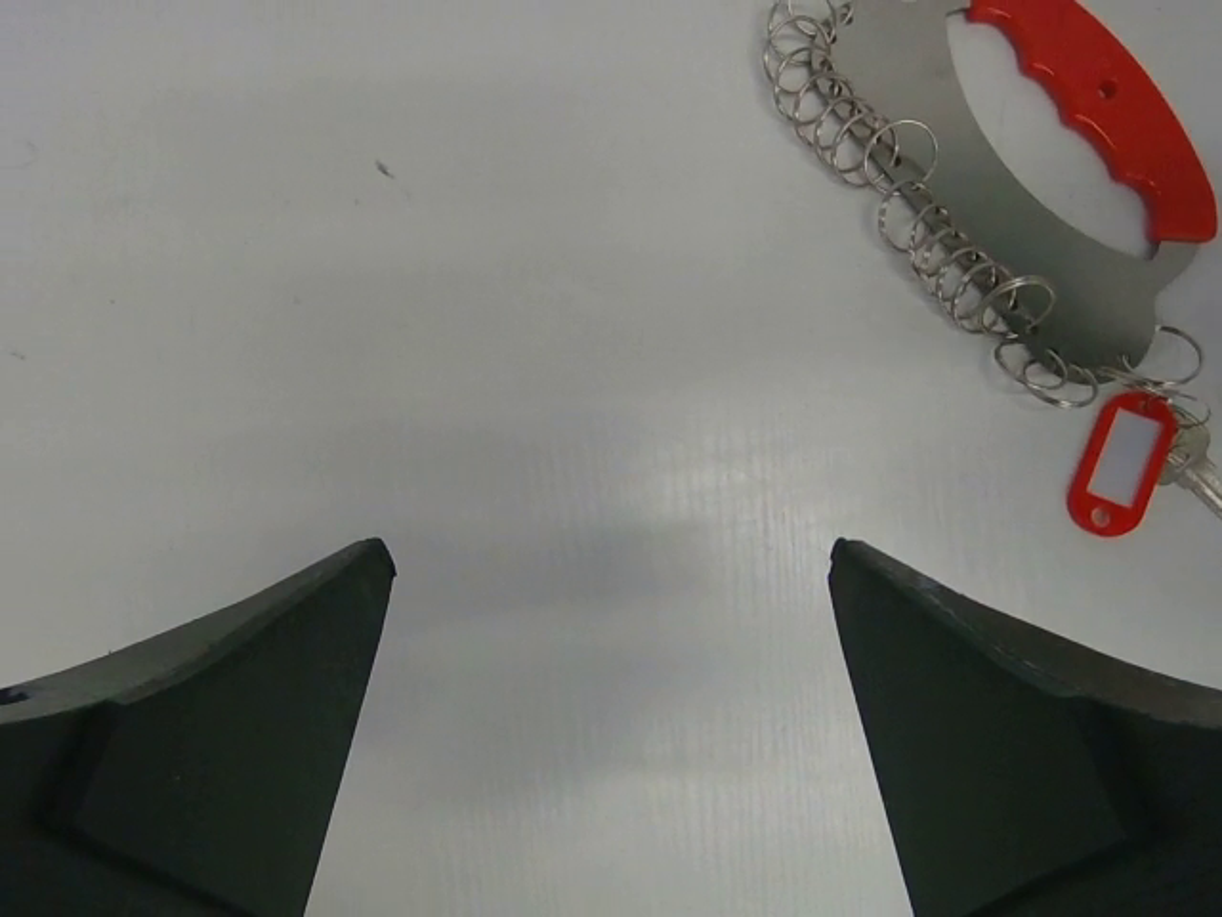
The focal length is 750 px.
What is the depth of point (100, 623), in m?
0.23
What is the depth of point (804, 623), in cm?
23.5
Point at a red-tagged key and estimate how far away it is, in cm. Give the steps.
Location: (1131, 444)
Opposite edges: (1093, 531), (1150, 396)
Span in the image = √((1150 − 1093)² + (531 − 396)²) = 147 px
Physical span ≈ 4.8 cm
Distance = focal length × physical span ÷ span in the image = 750 × 4.8 ÷ 147 = 24.5 cm
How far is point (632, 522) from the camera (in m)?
0.23
